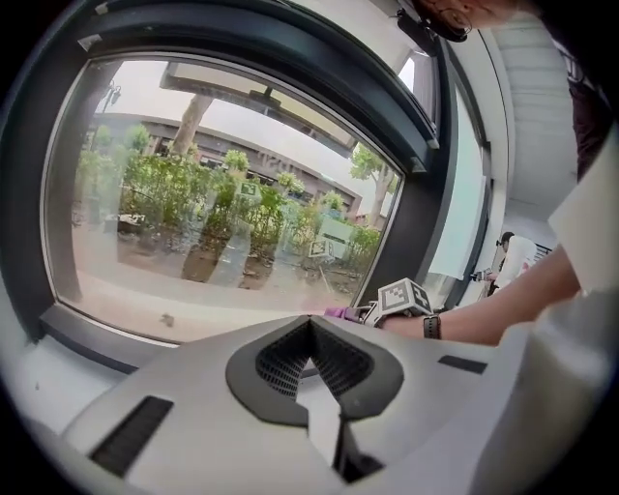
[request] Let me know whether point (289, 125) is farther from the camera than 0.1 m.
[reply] yes
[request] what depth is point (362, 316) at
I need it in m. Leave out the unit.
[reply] 0.299
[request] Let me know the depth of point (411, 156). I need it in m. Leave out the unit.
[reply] 0.259
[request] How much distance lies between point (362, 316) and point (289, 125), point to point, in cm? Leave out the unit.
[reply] 42.7
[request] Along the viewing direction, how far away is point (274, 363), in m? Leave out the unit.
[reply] 0.066
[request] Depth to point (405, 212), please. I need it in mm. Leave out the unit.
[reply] 341
